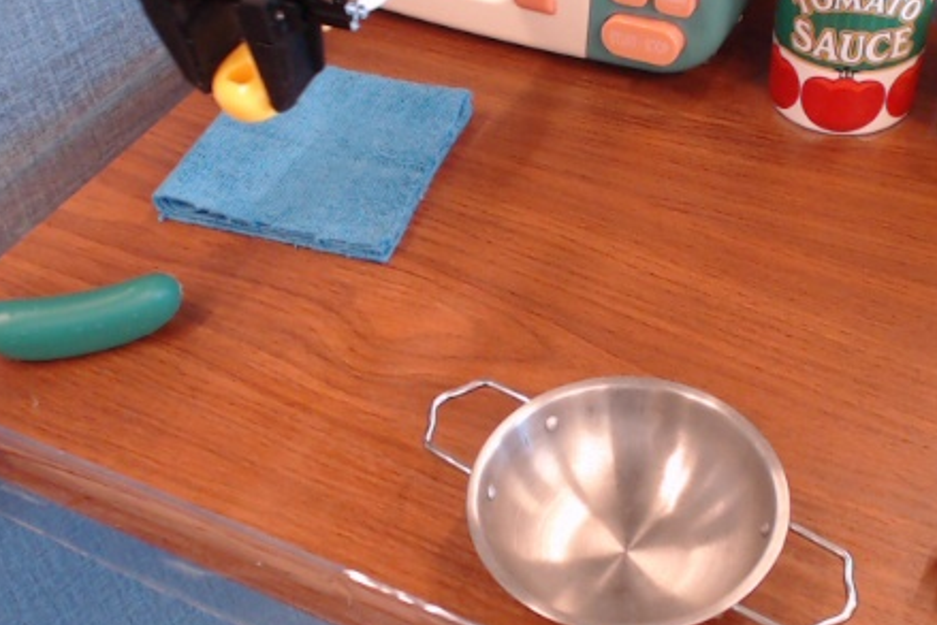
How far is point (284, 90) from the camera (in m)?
0.45
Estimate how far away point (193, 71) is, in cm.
46.3
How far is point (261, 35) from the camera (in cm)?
43.0
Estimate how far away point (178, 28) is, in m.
0.45
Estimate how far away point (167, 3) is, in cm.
43.6
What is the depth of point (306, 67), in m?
0.46
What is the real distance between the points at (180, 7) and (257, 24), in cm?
3.6
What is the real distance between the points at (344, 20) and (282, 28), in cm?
2.1
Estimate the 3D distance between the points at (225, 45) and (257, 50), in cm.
4.2
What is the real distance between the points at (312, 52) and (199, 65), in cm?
4.0
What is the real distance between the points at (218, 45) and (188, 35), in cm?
1.8
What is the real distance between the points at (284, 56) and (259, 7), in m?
0.02
